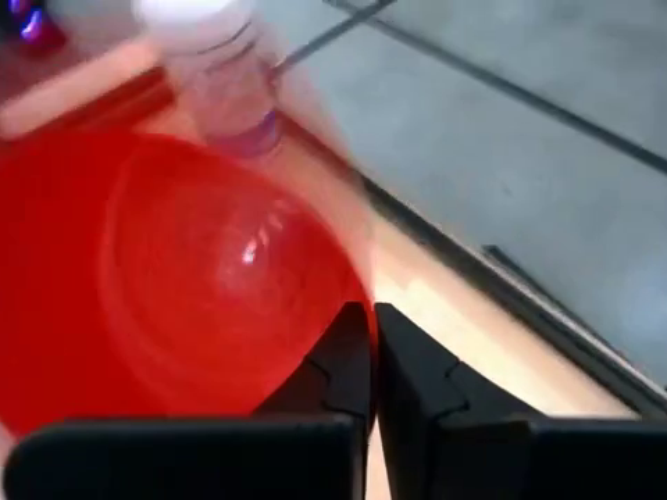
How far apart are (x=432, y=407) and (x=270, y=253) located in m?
0.095

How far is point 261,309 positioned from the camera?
0.147 meters

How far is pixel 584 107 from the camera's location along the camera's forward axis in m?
1.836

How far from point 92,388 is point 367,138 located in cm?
178.5

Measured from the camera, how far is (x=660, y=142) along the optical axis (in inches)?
67.15

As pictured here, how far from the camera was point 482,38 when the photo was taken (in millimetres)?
2131

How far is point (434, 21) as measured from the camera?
222.5 cm

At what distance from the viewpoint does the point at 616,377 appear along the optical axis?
40.0 centimetres

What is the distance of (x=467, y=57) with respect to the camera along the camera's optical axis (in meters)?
2.059

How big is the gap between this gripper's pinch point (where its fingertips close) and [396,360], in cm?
3.2

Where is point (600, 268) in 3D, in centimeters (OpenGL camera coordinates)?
(86.4, -6.1, -145.7)

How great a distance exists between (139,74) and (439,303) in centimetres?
54.7

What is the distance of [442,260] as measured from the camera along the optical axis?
1.572ft

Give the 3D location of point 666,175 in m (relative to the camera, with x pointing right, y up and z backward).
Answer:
(1.200, 0.268, -1.625)

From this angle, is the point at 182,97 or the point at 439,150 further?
the point at 439,150

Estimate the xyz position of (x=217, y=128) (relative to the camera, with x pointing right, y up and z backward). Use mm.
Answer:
(-129, 135, -500)

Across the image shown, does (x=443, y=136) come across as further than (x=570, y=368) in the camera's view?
Yes

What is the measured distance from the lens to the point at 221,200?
148 millimetres

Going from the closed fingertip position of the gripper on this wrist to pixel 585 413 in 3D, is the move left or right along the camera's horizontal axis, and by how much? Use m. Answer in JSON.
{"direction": "right", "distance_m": 0.209}

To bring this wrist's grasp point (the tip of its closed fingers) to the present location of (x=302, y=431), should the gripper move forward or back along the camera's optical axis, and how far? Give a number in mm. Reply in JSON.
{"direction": "back", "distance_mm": 75}

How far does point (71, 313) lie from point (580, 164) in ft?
6.141

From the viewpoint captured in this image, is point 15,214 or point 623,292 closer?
point 15,214

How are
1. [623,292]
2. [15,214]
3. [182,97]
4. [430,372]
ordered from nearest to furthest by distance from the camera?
[430,372] < [15,214] < [182,97] < [623,292]

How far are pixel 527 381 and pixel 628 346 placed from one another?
1150mm

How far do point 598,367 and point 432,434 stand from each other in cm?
42.2

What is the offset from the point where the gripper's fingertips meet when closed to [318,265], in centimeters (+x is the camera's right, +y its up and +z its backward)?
(-1.4, 1.4, -3.3)

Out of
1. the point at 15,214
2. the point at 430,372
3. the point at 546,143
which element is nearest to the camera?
the point at 430,372
